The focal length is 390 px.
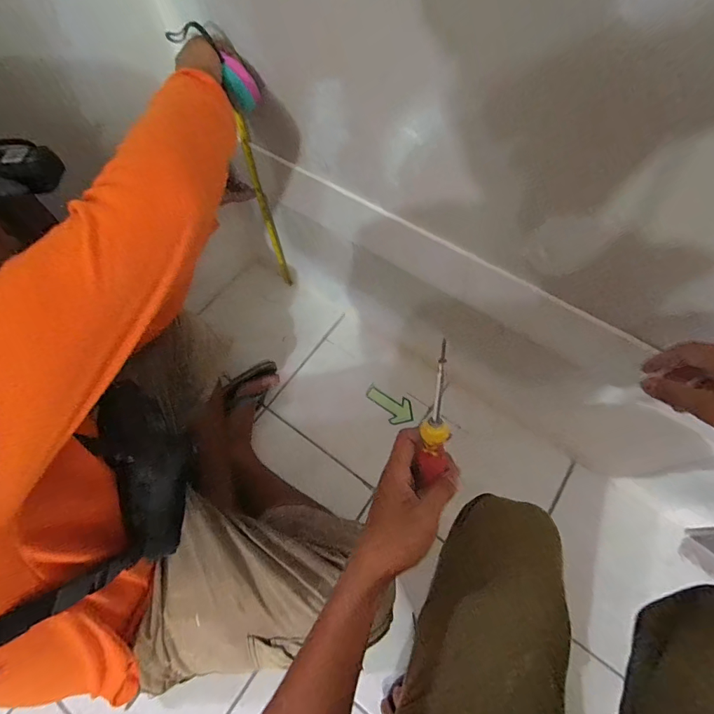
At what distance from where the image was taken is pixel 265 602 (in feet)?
1.757

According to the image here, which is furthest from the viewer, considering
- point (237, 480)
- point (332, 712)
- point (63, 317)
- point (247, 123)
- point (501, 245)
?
point (237, 480)

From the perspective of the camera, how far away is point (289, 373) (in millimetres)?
954

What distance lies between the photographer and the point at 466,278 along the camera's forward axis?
0.596 metres

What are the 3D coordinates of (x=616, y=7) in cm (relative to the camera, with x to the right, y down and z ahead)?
(18.7, -25.3, 28.6)

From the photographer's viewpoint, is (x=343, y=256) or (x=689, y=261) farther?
(x=343, y=256)

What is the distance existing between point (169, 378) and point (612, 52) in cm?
71.5

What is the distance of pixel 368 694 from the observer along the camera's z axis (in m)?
0.665

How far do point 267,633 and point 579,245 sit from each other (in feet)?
2.047

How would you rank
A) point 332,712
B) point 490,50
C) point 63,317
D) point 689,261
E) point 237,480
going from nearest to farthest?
point 63,317
point 332,712
point 490,50
point 689,261
point 237,480

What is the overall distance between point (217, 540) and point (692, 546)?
2.831ft

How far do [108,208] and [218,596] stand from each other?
51.9cm

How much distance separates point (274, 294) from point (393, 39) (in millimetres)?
723

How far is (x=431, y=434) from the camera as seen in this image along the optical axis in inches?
14.89

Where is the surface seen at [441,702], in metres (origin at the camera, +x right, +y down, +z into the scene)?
(0.087, 0.354, 0.407)

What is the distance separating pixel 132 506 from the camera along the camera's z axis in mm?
492

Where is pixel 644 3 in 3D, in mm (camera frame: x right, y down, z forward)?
(200, -246, 275)

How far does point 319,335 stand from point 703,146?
0.761 meters

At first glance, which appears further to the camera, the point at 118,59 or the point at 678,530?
the point at 678,530

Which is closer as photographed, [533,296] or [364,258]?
[533,296]

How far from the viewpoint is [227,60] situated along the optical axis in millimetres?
494

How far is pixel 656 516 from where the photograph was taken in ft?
2.585

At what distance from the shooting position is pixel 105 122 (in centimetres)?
55.4
